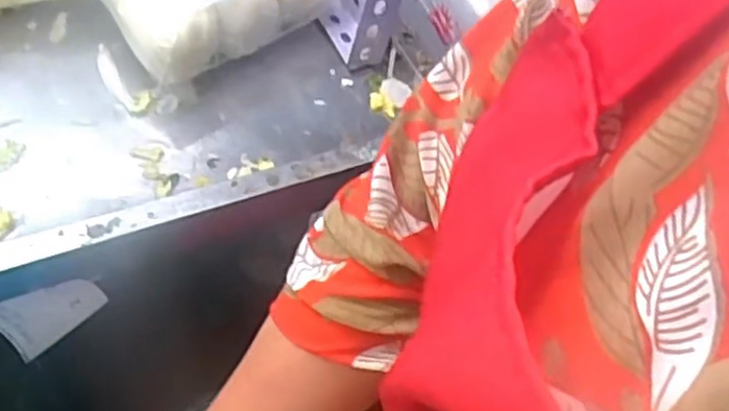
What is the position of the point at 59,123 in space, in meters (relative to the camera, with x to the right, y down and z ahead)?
(-0.235, -0.063, 0.542)

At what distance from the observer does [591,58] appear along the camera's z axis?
204mm

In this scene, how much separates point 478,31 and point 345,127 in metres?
0.28

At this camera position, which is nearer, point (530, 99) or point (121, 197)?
point (530, 99)

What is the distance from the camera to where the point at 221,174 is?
53.2cm

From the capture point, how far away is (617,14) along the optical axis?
0.20 metres

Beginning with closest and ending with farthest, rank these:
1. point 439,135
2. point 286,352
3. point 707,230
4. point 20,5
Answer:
point 707,230 → point 439,135 → point 286,352 → point 20,5

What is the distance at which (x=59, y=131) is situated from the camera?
539mm

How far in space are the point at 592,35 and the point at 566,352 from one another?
0.275 feet

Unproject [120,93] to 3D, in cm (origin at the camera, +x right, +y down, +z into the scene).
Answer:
(-19.6, -9.0, 56.7)

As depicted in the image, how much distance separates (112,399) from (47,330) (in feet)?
0.93

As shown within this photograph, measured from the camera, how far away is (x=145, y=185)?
52.2cm

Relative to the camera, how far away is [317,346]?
344 mm

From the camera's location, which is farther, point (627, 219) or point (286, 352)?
point (286, 352)

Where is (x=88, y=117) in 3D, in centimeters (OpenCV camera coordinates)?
(-21.6, -6.9, 55.1)

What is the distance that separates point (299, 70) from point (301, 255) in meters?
0.29

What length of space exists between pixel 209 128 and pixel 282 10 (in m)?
0.12

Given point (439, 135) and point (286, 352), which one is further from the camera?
point (286, 352)

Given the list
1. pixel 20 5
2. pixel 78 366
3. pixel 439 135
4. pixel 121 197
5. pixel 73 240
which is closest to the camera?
pixel 439 135

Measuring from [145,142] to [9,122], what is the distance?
0.11 meters

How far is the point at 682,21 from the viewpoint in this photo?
183mm

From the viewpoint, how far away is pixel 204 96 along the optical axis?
1.888ft

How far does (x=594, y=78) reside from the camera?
0.20 m
